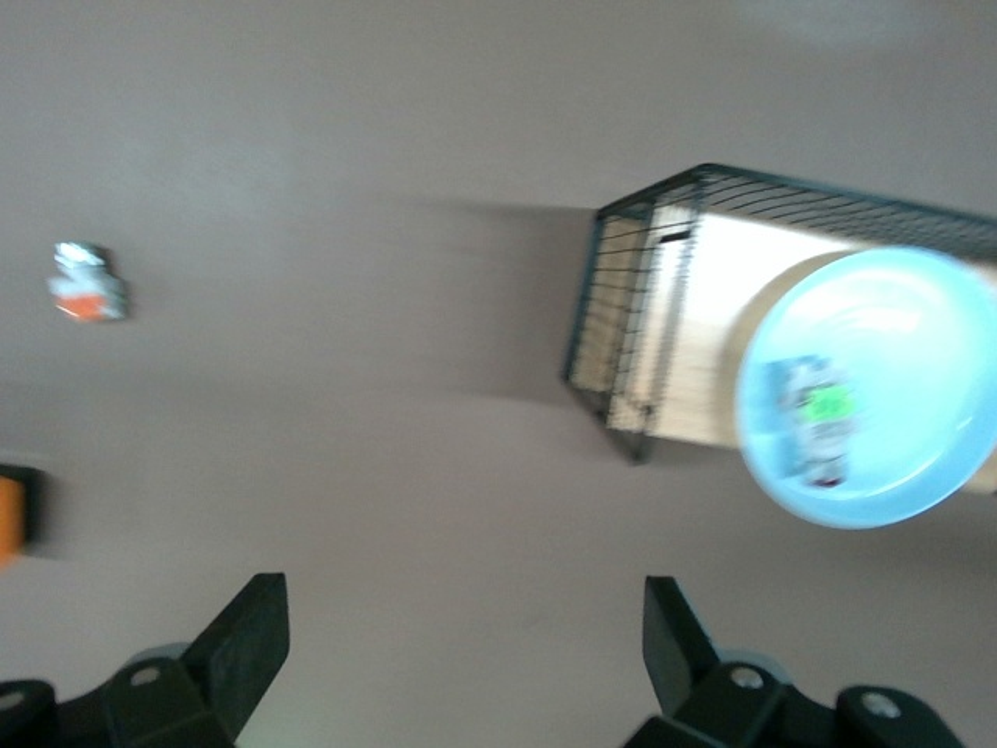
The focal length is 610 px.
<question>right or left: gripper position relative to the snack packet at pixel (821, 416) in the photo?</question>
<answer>left</answer>
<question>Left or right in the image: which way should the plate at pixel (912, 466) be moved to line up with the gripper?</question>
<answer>left</answer>
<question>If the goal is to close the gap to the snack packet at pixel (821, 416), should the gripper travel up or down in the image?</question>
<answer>up</answer>
